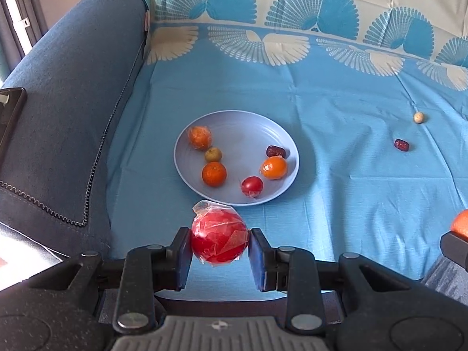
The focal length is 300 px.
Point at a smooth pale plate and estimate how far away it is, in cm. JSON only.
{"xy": [242, 136], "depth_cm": 51.2}
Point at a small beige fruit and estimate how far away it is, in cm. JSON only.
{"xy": [214, 155], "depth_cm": 46.3}
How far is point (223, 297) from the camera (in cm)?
35.2
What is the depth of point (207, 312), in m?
0.34
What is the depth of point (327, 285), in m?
0.09
